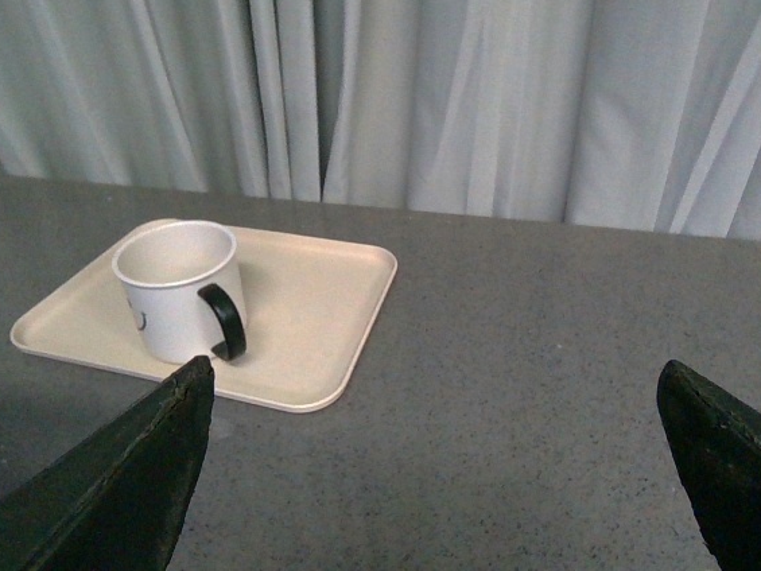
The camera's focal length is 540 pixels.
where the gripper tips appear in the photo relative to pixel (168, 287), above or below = below
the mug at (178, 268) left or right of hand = left
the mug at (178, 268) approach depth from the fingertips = 321 millimeters
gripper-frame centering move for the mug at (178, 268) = left by 196 millimeters / down by 175 millimeters
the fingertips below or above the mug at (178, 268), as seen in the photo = below
